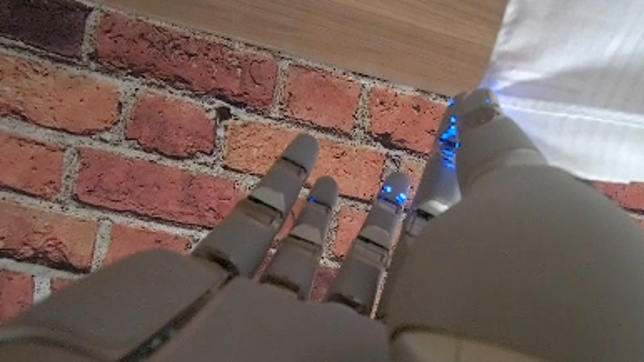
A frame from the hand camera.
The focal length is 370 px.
- How far away from the viewer does the spot at (331, 142) sit in inches?
- roughly 17.6in
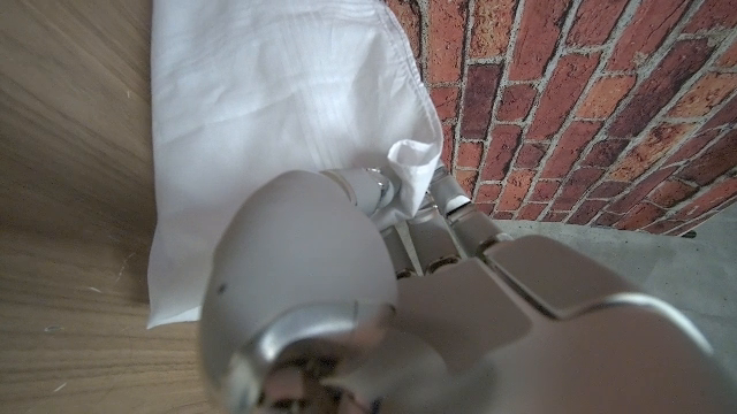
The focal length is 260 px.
- How far away from the viewer does the handkerchief seen at (276, 115) sit in inches?
- roughly 6.4in
